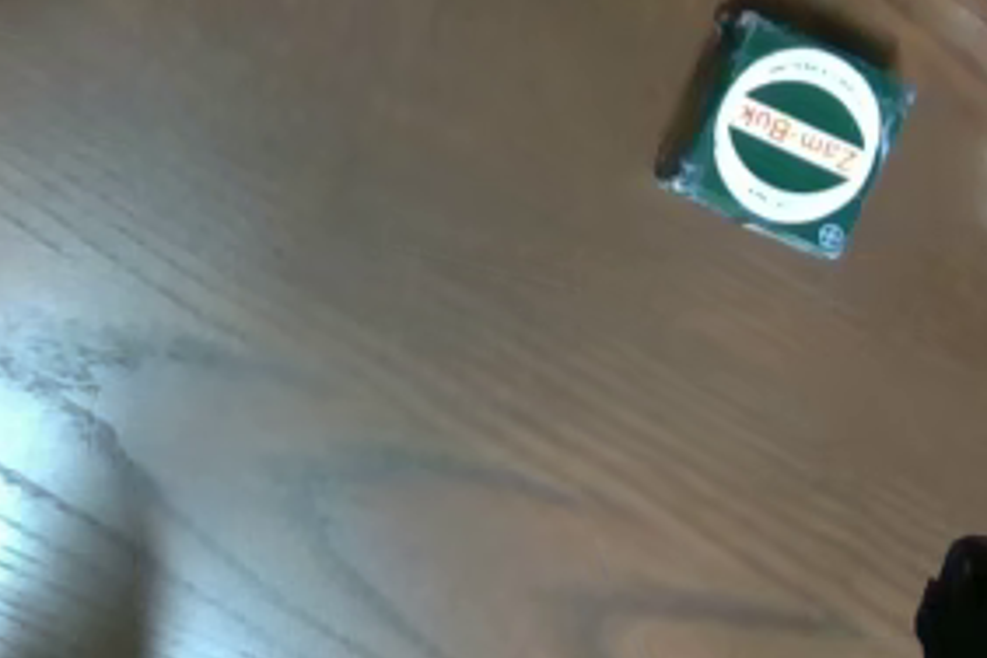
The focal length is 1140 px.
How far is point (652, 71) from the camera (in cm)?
38.2
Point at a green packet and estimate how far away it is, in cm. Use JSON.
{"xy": [782, 148], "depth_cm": 36.3}
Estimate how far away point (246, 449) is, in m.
0.39
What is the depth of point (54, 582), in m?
0.39
